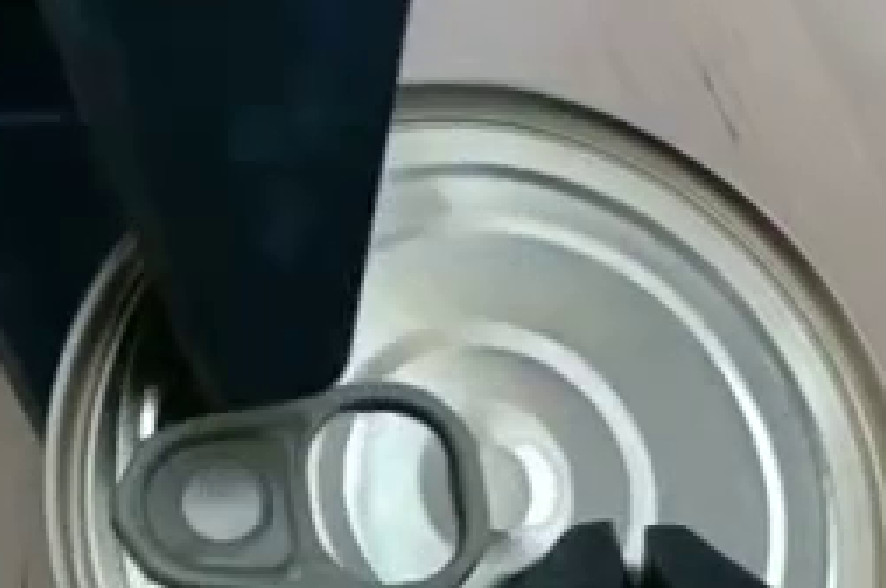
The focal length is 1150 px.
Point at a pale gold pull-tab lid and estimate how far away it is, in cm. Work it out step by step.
Location: (215, 526)
Edges: (113, 497), (485, 497)
Size in the image = 485 - 113 = 372 px
Physical size ≈ 3.4 cm
Depth = focal length × physical size / size in the image = 1150 × 3.4 / 372 = 10.5 cm
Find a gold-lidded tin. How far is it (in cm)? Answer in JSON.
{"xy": [597, 306], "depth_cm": 12.1}
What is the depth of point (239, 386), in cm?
10.4
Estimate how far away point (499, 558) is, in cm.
11.1
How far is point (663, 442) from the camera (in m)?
0.118
